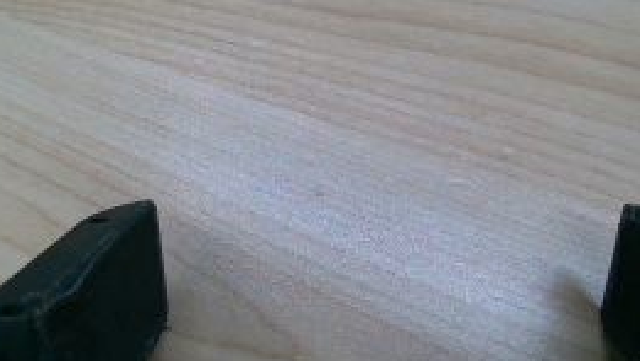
> What is the true 3D distance from pixel (550,160) to pixel (266,143)?
A) 6.2 centimetres B) 9.8 centimetres
A)
> What is the true 3D distance from pixel (597,55) to pixel (430,72)?
A) 4.1 centimetres B) 2.9 centimetres
A)
> What is the true 3D distance from pixel (42,163) to pixel (11,182)?
0.7 centimetres
> Checking: how far is pixel (430,72) from my camera right now?
A) 6.2 centimetres B) 12.7 centimetres
B)
